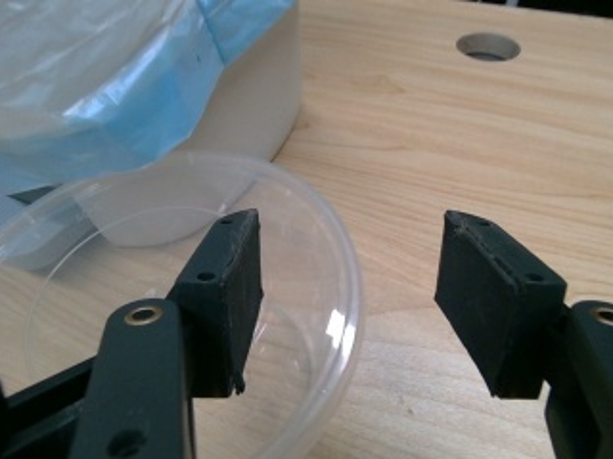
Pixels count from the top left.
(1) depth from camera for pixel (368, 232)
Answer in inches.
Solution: 8.3 in
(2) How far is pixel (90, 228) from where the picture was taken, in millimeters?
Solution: 208 mm
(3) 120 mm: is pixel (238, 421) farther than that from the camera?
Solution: yes
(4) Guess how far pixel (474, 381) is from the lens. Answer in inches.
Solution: 6.3 in
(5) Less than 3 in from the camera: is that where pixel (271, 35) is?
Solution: no
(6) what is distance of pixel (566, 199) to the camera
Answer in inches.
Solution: 8.6 in
